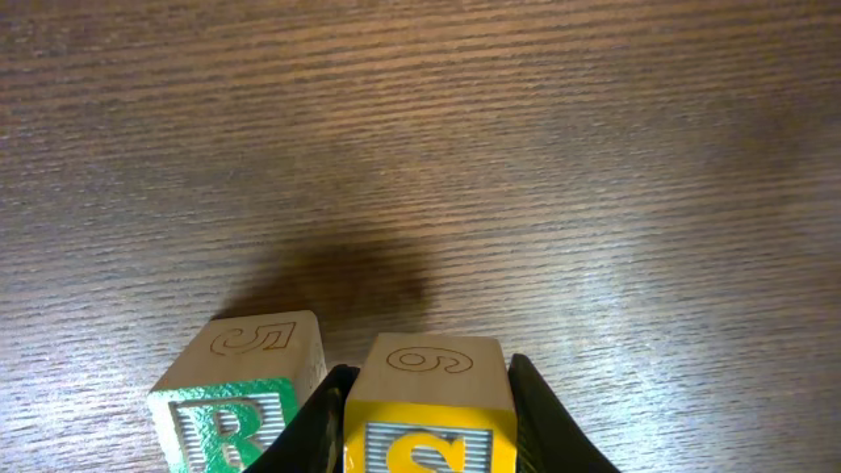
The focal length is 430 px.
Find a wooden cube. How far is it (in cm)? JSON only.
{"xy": [430, 415], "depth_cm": 7.3}
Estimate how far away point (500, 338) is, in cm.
12.6
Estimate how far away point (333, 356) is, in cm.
12.3
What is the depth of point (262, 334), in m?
0.105
